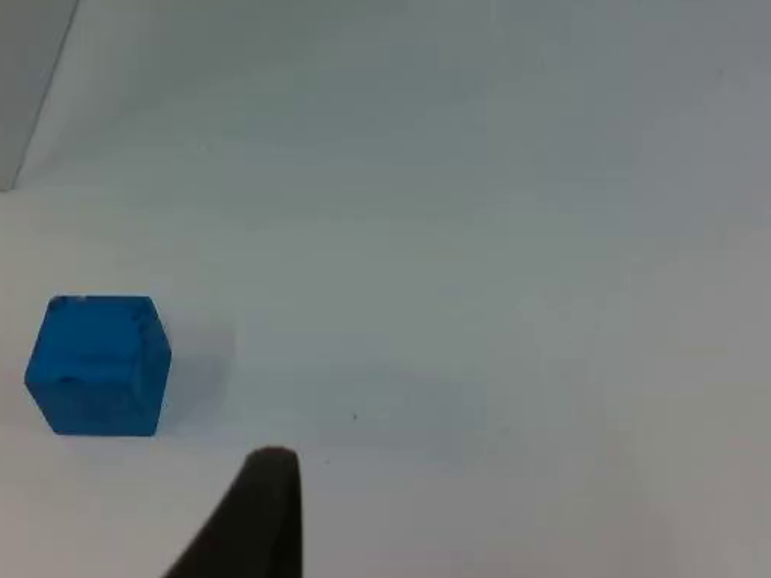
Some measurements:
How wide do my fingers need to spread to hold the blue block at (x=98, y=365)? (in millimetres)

72 millimeters

